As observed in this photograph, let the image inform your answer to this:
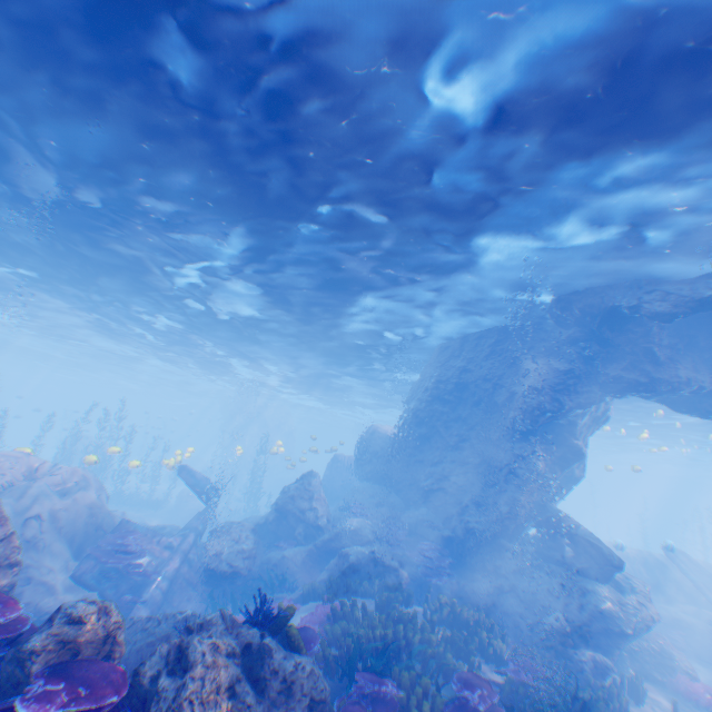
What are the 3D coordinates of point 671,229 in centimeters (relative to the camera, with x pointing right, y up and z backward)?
(818, 328, -923)

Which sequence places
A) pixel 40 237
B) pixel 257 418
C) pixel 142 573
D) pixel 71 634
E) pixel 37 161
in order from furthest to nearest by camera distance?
pixel 257 418, pixel 40 237, pixel 142 573, pixel 37 161, pixel 71 634

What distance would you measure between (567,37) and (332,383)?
97.0 feet

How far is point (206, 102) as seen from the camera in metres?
7.73

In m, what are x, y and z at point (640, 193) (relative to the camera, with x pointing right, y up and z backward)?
(6.63, 3.80, -8.30)

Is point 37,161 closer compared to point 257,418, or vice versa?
point 37,161

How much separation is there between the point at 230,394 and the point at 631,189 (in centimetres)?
5042

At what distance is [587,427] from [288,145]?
1677 cm

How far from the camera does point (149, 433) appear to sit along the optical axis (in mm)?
38469

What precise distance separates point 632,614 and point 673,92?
14.9m

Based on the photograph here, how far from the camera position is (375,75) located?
6672 millimetres

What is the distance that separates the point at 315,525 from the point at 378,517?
3380 mm

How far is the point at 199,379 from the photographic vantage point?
1699 inches

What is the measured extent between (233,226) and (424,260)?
6566mm

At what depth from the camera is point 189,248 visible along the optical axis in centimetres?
1376

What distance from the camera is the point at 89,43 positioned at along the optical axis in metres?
6.90

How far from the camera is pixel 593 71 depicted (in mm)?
6098

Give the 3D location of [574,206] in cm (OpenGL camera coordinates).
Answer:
(551, 377, -897)

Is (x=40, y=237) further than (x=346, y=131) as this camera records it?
Yes

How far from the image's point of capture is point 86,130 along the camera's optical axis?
352 inches

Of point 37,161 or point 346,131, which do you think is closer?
point 346,131

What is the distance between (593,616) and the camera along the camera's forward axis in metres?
11.9

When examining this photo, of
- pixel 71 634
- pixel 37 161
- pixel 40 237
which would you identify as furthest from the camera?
pixel 40 237
